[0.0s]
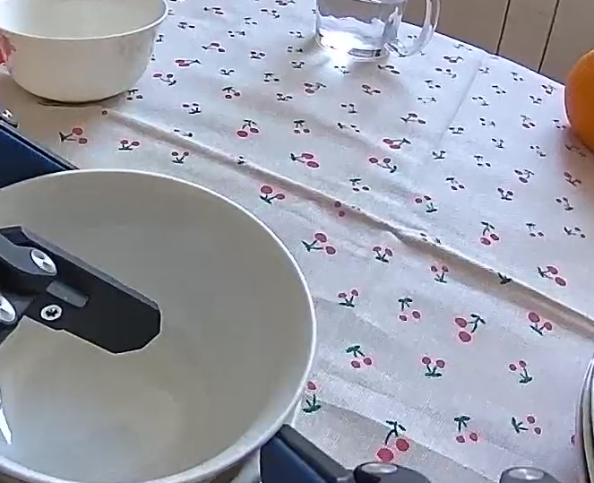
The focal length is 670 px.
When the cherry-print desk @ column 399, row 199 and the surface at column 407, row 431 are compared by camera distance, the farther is the cherry-print desk @ column 399, row 199.
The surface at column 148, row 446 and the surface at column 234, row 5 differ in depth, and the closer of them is the surface at column 148, row 446.
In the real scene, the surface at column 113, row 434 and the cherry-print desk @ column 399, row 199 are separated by 24 cm, point to point.
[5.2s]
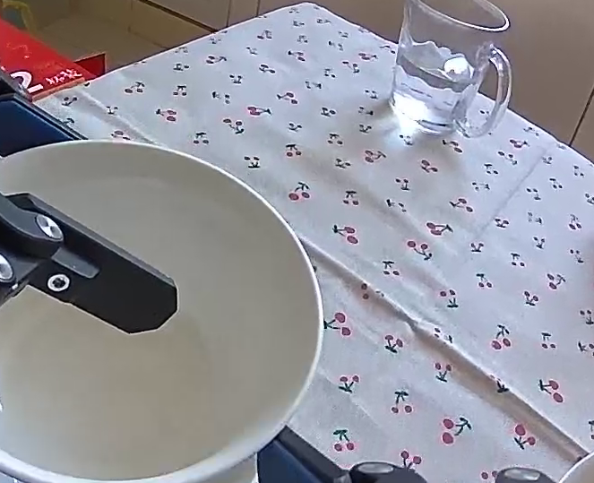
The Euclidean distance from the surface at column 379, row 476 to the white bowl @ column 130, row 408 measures 8 cm.
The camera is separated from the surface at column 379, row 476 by 10 cm.
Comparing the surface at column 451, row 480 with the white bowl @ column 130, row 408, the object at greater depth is the surface at column 451, row 480.
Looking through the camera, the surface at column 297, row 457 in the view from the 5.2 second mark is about 12 cm away.
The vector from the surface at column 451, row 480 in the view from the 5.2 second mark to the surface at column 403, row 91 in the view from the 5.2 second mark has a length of 31 cm.
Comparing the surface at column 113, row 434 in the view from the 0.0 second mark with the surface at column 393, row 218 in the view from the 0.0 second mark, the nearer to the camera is the surface at column 113, row 434 in the view from the 0.0 second mark.
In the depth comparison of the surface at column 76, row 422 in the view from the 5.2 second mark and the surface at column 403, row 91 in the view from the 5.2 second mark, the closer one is the surface at column 76, row 422 in the view from the 5.2 second mark.
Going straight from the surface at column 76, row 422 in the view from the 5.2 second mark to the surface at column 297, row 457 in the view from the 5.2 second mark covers 6 cm.
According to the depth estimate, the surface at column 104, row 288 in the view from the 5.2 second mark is 14 cm from the camera.
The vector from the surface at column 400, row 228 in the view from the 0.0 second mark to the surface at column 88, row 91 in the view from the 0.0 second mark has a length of 19 cm.
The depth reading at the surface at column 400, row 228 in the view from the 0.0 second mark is 34 cm.
